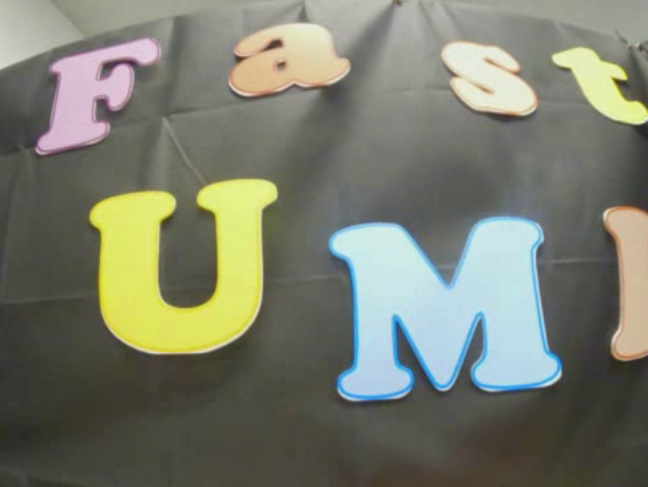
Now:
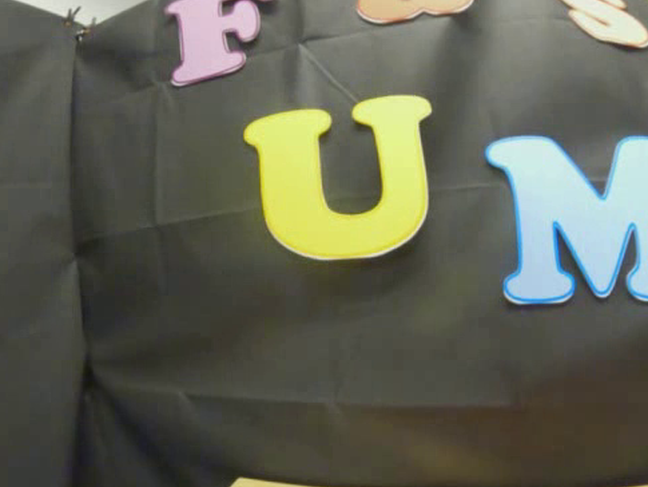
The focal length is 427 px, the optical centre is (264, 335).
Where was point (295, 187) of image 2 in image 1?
[132, 276]
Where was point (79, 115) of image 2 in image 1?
out of view
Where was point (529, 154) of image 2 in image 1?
[374, 244]
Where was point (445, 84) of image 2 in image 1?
[301, 165]
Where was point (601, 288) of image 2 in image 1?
[442, 381]
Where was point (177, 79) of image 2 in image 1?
[40, 147]
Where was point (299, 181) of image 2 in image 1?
[137, 269]
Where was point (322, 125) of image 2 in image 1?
[166, 209]
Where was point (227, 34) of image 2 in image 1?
[98, 100]
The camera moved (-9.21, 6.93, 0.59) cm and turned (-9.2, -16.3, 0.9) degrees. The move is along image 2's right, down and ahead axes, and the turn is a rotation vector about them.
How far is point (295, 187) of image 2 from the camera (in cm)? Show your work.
In image 1: (132, 276)
Lens distortion: too large to triangulate
Depth by eye ~ 79.6 cm
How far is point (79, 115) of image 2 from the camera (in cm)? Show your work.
In image 1: out of view, so can't triangulate
Depth by eye ~ 106.3 cm
